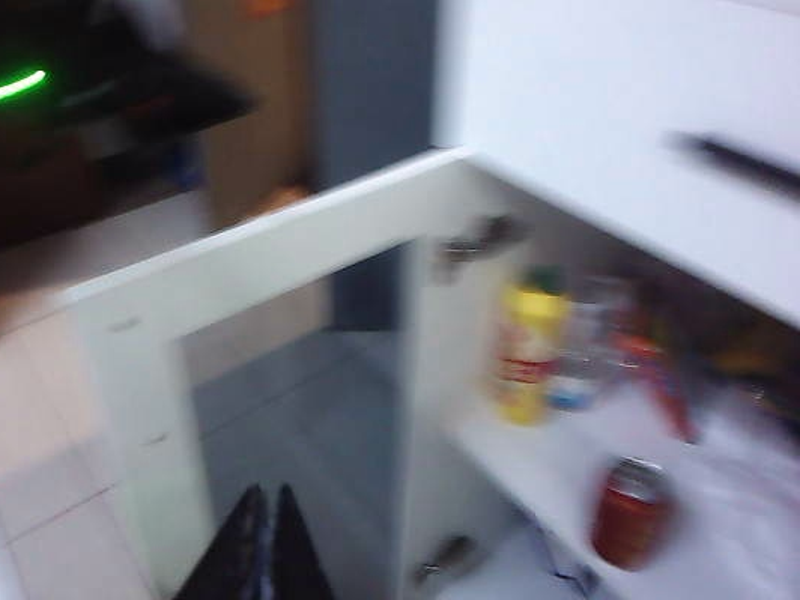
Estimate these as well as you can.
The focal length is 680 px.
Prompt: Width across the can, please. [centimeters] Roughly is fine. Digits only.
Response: 7

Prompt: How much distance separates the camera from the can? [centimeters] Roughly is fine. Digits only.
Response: 67

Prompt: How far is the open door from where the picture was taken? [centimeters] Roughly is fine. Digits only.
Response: 55

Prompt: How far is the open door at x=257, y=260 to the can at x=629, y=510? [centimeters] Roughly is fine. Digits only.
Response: 45

